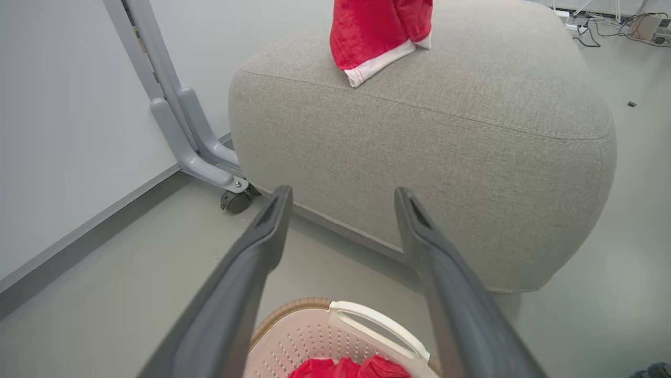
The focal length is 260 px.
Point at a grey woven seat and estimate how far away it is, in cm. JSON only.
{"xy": [419, 146], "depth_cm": 29.8}
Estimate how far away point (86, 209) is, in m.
0.502
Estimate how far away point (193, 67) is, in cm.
60.7
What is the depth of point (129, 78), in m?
0.501
